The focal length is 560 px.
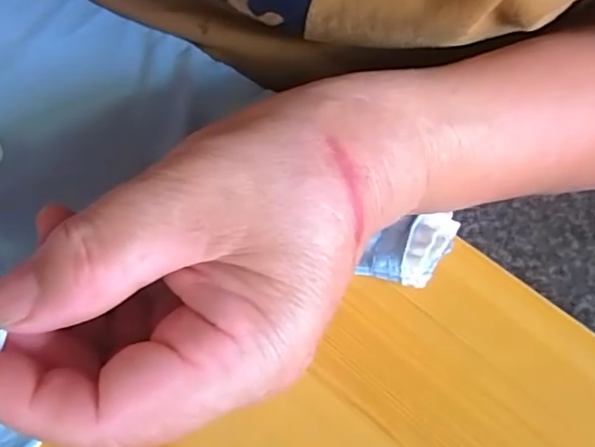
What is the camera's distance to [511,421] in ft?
0.607

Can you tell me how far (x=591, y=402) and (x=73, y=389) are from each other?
0.158 meters

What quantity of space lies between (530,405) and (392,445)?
0.046m

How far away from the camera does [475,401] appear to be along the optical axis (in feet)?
0.613

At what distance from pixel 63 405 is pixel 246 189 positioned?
0.062m

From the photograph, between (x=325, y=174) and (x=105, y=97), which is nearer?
(x=325, y=174)

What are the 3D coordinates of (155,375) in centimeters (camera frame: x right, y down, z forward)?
(-3.1, 3.2, 11.5)

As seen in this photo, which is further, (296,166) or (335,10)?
(335,10)

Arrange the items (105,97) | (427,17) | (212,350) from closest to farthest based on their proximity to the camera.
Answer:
(212,350) → (427,17) → (105,97)

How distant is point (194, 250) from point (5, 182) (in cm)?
11.6

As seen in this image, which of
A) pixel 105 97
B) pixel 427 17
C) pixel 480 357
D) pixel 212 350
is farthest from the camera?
pixel 105 97

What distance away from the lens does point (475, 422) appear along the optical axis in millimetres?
184

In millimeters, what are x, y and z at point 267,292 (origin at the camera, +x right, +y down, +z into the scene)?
(-7, 15, 125)

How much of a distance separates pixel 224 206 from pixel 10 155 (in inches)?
4.92

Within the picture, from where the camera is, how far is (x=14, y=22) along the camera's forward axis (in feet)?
0.785

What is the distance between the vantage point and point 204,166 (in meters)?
0.128

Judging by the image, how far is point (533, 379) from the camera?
0.192 m

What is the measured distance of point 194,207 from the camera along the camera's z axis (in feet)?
0.415

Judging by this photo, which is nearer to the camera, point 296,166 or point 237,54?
point 296,166

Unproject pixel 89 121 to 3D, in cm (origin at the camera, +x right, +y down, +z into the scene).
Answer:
(-8.4, -4.1, 21.6)

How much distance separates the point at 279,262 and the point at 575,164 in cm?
12.6

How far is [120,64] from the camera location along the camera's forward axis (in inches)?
9.12

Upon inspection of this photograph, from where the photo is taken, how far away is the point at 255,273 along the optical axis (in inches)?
4.93
